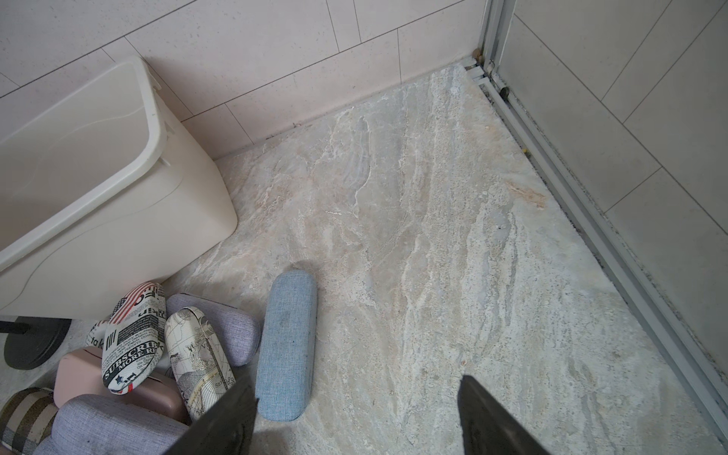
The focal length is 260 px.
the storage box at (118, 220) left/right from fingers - 281 mm to the left
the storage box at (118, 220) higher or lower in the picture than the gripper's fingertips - higher
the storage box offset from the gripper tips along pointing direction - 217 mm
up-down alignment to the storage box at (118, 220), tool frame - 27 mm down
